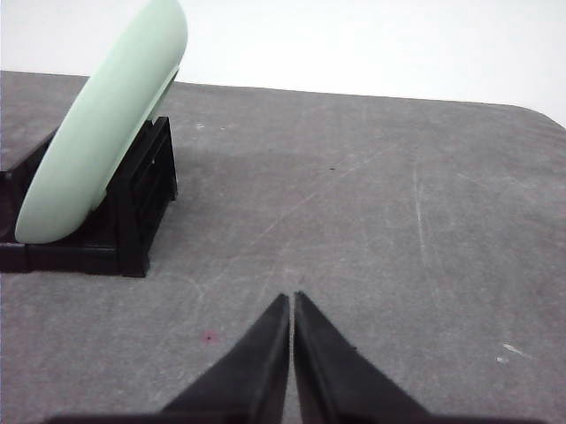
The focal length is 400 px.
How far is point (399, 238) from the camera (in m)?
0.353
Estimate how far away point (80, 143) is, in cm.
20.4
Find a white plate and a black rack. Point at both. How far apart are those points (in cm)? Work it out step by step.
White plate: pixel (118, 97), depth ≈ 20.8 cm
Black rack: pixel (110, 245), depth ≈ 28.1 cm
Difference across the image ≈ 9.1 cm
Depth difference = 28.1 - 20.8 = 7.3 cm
Distance = √(difference across the image² + depth difference²) = √(9.1² + 7.3²) = 11.7 cm
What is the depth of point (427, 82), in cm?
67.6
